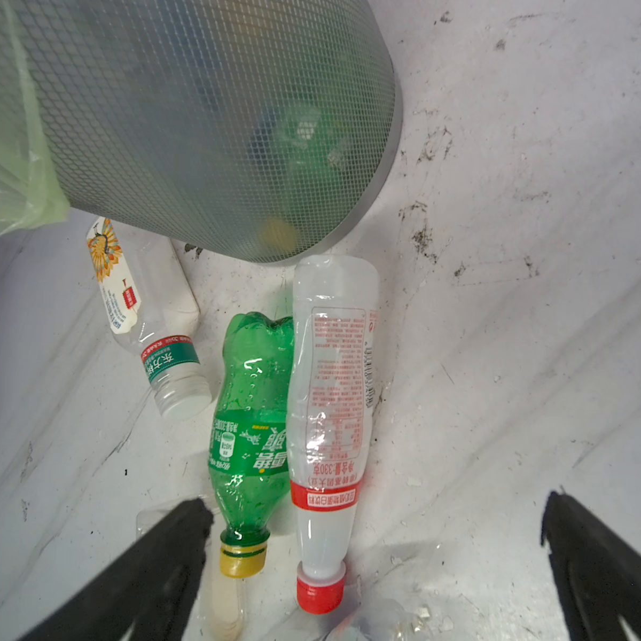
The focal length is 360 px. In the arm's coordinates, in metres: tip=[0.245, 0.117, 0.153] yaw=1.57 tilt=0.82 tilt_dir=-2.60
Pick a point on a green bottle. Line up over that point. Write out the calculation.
Green bottle: at (248, 435)
Going straight down, the gripper lands at: (490, 451)
Offset right in the picture: about -0.140 m
Offset up in the picture: about 0.007 m
Picture right, in the arm's axes = (cos(yaw), sin(yaw)) = (cos(1.57), sin(1.57)) = (0.001, 1.000)
Picture up, in the arm's axes = (-sin(yaw), cos(yaw)) = (-1.000, 0.001)
Move = offset right * picture right + offset up * picture up = -0.140 * (0.001, 1.000) + 0.007 * (-1.000, 0.001) = (-0.007, -0.140) m
New position = tip + move = (0.245, 0.117) + (-0.007, -0.140) = (0.238, -0.023) m
Length of the move = sqrt((-0.007)^2 + (-0.140)^2) = 0.140 m
Lined up before moving (within 0.02 m)? 0.140 >= 0.02, so no
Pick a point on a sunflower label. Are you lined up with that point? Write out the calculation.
Sunflower label: at (119, 292)
Going straight down, the gripper lands at: (490, 451)
Offset right in the picture: about -0.292 m
Offset up in the picture: about 0.112 m
Picture right, in the arm's axes = (cos(yaw), sin(yaw)) = (cos(1.57), sin(1.57)) = (0.001, 1.000)
Picture up, in the arm's axes = (-sin(yaw), cos(yaw)) = (-1.000, 0.001)
Move = offset right * picture right + offset up * picture up = -0.292 * (0.001, 1.000) + 0.112 * (-1.000, 0.001) = (-0.112, -0.292) m
New position = tip + move = (0.245, 0.117) + (-0.112, -0.292) = (0.133, -0.175) m
Length of the move = sqrt((-0.112)^2 + (-0.292)^2) = 0.313 m
Lined up (within 0.02 m)? 0.313 >= 0.02, so no
